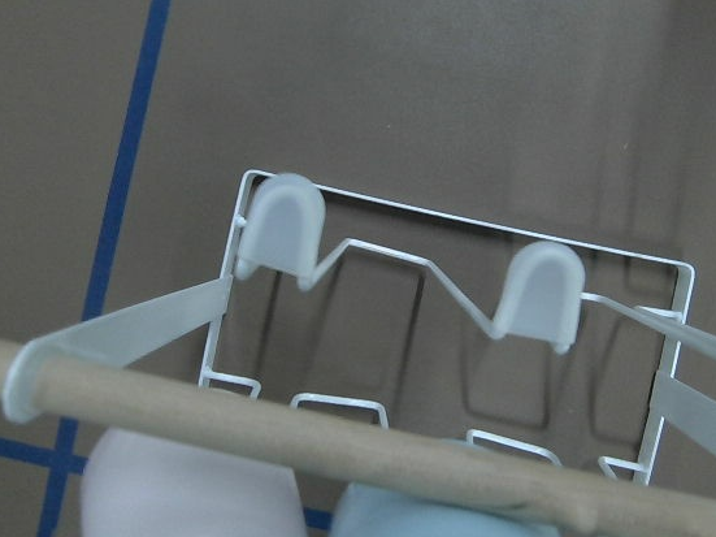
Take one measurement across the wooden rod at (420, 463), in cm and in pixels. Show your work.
True span ≈ 1.3 cm
Edges: (414, 494), (427, 437)
Apparent span = √((427 - 414)² + (494 - 437)²) = 58 px
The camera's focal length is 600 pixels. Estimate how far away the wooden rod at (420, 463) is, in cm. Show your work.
Distance = focal length × true span / apparent span = 600 × 1.3 / 58 = 13.4 cm
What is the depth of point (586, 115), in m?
0.307
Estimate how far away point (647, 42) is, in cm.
30.6
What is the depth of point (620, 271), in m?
0.308
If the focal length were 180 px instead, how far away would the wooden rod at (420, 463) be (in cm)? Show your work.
Distance = focal length × true span / apparent span = 180 × 1.3 / 58 = 4.0 cm
